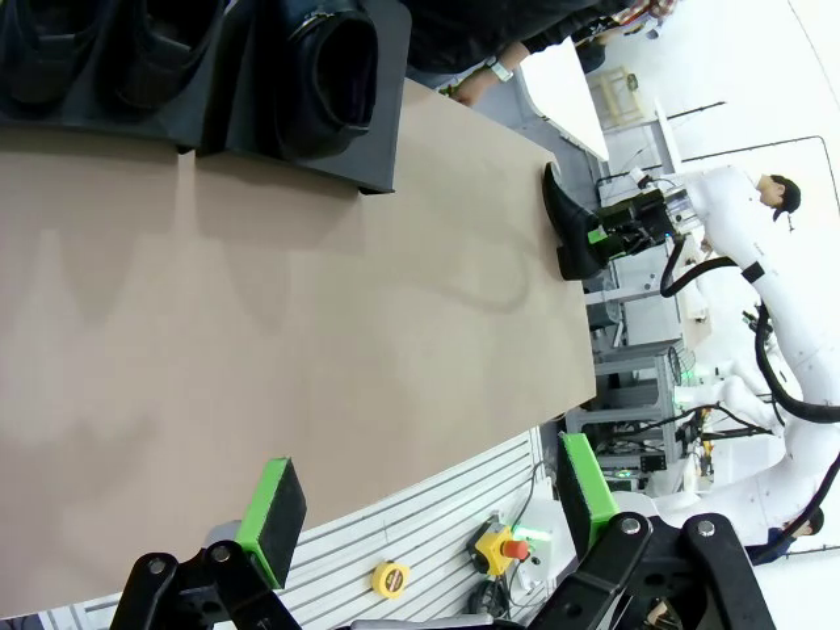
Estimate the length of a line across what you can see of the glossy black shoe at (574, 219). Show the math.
Real size ≈ 8.7 cm
Opposite edges: (553, 224), (592, 215)
Apparent size = √((592 - 553)² + (224 - 215)²) = 40 px
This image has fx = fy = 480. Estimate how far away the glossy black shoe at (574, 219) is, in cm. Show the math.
Depth = focal length · real size / apparent size = 480 · 8.7 / 40 = 104.4 cm
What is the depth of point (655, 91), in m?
3.810
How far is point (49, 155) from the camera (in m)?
0.301
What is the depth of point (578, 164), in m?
3.960
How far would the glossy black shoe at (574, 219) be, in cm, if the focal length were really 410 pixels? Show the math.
Depth = focal length · real size / apparent size = 410 · 8.7 / 40 = 89.2 cm
